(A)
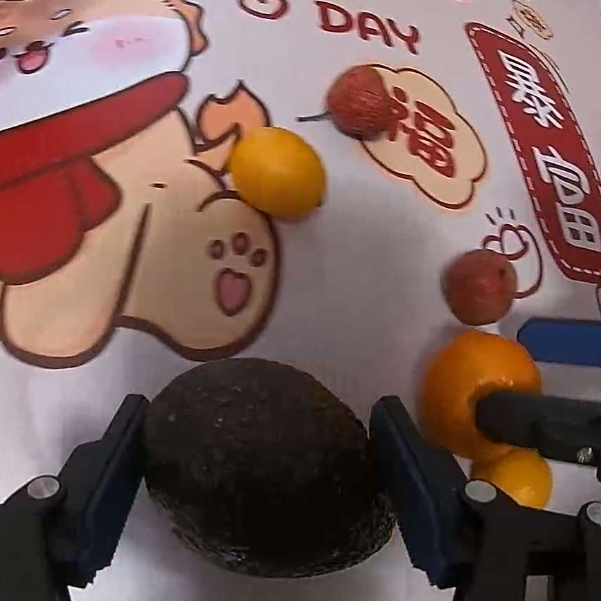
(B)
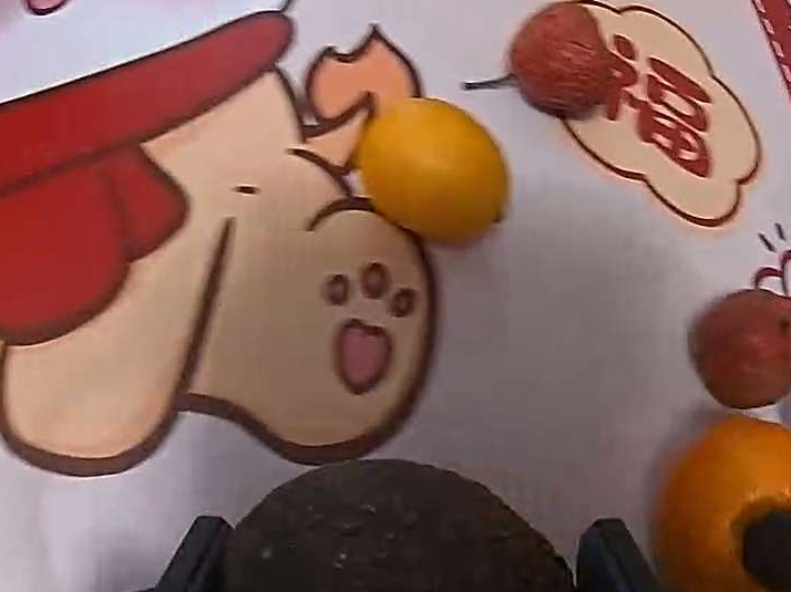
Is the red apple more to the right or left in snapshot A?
right
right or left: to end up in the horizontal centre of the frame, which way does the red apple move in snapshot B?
left
